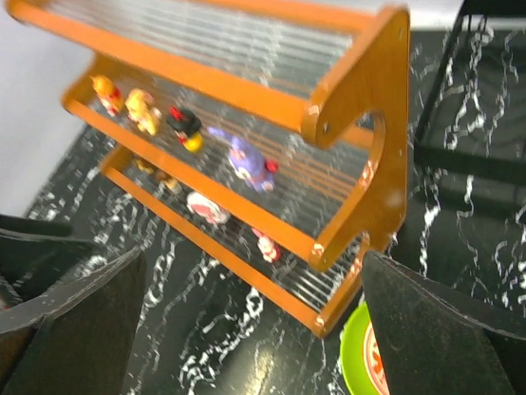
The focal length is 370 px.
> In this image, is the yellow toy located at (144, 115) narrower than 2 centimetres?
No
> The yellow toy located at (144, 115) length? A rough figure will do.
5 centimetres
> dist the yellow toy located at (144, 115) to the black tray located at (498, 72)? A rough figure will do.
50 centimetres
